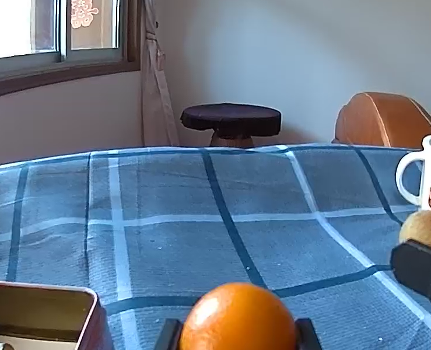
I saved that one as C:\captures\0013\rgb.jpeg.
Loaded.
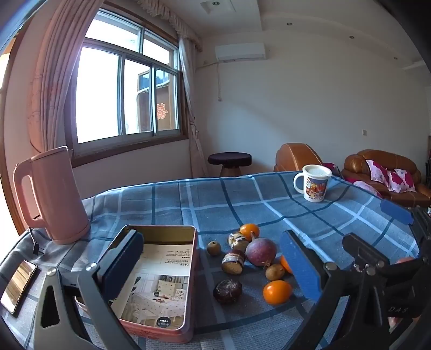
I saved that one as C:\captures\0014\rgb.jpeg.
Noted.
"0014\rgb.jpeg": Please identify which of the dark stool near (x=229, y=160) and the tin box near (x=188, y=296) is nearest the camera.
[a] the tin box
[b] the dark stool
a

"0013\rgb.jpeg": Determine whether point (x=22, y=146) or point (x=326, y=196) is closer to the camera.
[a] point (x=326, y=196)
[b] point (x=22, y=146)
a

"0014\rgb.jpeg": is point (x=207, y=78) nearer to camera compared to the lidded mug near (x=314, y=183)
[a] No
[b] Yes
a

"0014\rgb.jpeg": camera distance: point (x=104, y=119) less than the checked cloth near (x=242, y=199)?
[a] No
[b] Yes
a

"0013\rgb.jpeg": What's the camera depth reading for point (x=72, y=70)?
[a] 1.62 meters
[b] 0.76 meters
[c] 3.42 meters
a

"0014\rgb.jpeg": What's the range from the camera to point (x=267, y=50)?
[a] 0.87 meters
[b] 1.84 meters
b

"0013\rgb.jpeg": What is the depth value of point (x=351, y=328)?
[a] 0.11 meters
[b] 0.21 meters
b

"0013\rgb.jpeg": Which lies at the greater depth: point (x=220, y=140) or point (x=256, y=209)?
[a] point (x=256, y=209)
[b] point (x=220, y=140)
b

